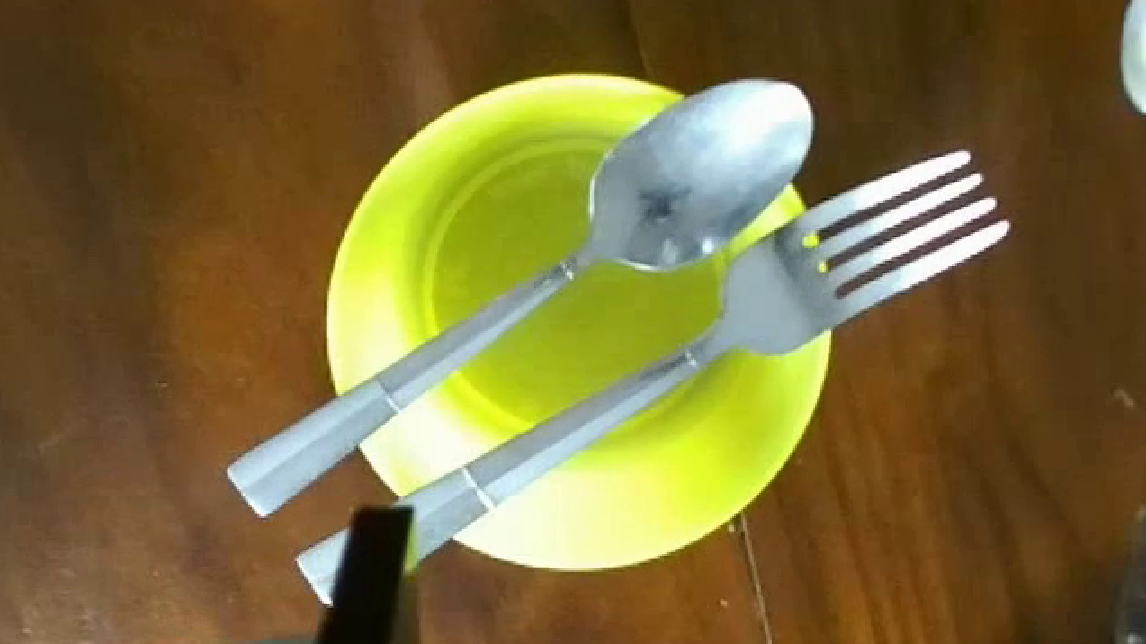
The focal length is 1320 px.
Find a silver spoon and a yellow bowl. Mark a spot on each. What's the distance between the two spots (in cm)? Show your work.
Silver spoon: at (700, 168), depth ≈ 28.8 cm
Yellow bowl: at (468, 218), depth ≈ 35.2 cm
Gap across the image ≈ 5.4 cm
Depth gap = 35.2 - 28.8 = 6.4 cm
Total distance = √(gap across the image² + depth gap²) = √(5.4² + 6.4²) = 8.4 cm
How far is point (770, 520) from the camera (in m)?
0.379
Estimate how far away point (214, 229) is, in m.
0.356
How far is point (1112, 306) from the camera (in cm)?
36.2
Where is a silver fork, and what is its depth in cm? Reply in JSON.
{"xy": [819, 272], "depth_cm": 29.7}
